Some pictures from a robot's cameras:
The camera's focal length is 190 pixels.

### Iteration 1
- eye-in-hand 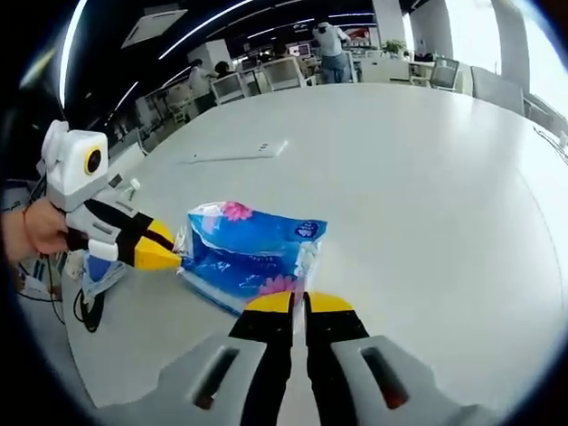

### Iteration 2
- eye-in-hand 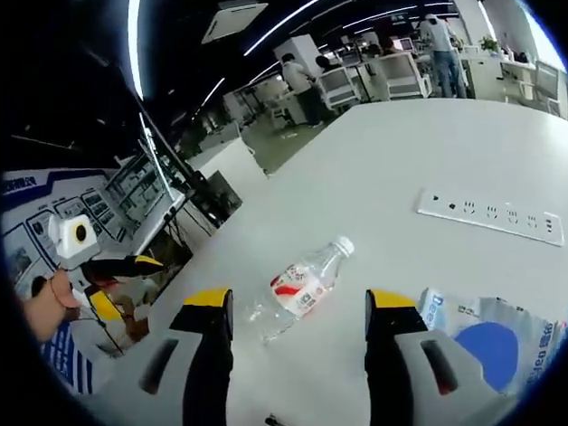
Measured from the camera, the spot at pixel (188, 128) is 166.6 inches away.
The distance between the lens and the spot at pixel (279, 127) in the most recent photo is 175.0 inches.
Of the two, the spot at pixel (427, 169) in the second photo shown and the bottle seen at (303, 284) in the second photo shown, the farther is the spot at pixel (427, 169) in the second photo shown.
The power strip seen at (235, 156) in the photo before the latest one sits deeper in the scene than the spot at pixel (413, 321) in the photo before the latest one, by 9.7 inches.
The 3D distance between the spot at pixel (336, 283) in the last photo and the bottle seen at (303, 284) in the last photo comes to 2.3 inches.
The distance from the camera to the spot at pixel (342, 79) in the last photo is 78.2 inches.
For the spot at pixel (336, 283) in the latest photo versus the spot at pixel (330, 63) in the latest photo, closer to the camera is the spot at pixel (336, 283) in the latest photo.
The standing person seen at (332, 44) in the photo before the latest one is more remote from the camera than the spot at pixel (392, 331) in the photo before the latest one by 58.5 inches.
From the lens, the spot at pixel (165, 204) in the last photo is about 17.9 inches away.
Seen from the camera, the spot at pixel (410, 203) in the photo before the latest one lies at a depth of 6.5 inches.
